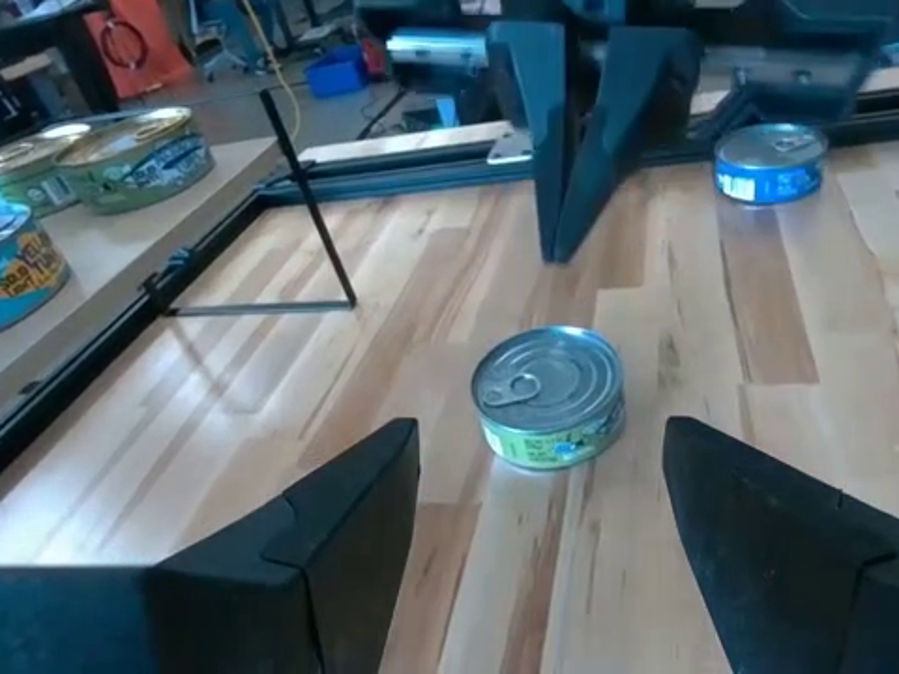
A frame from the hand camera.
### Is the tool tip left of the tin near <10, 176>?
Nope

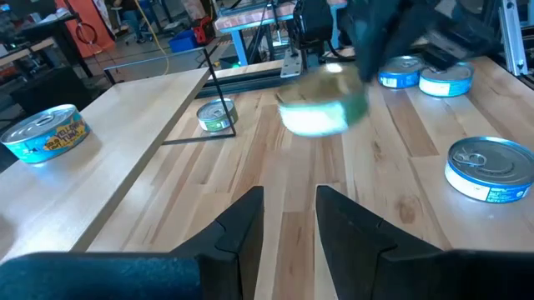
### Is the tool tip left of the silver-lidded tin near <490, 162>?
Yep

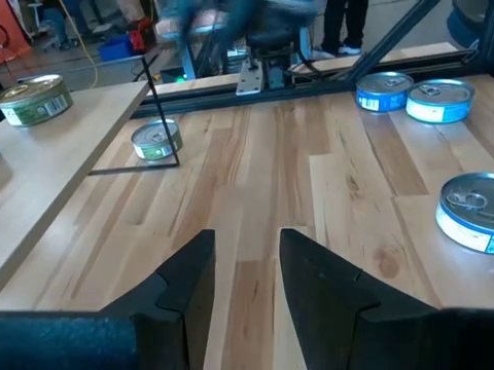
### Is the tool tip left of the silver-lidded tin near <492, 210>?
Yep

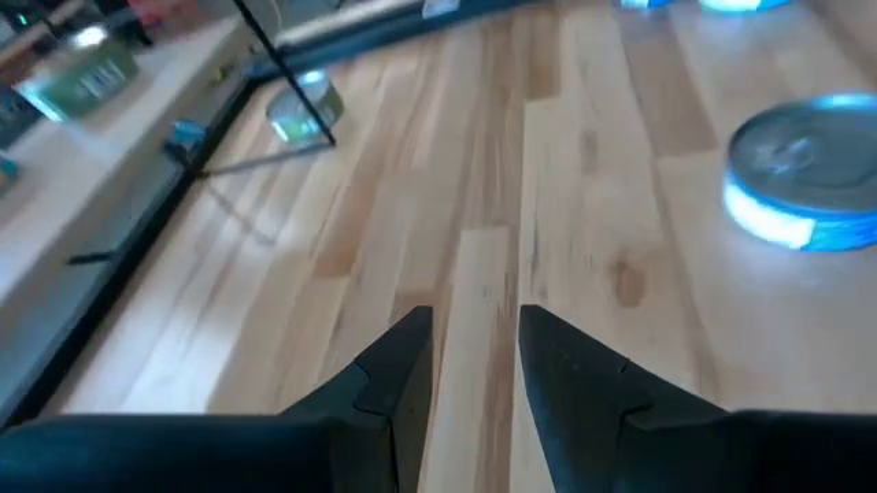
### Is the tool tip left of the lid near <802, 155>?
Yep

